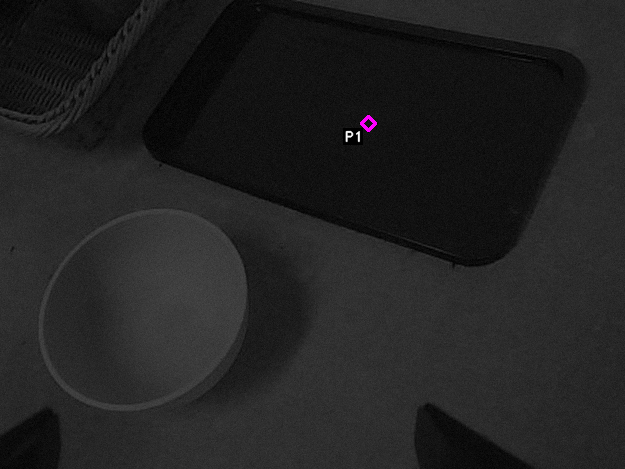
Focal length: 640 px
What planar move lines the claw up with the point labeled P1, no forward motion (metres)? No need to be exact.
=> 0.09 m to the right and 0.01 m up
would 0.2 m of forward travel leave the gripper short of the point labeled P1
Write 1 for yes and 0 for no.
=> 1
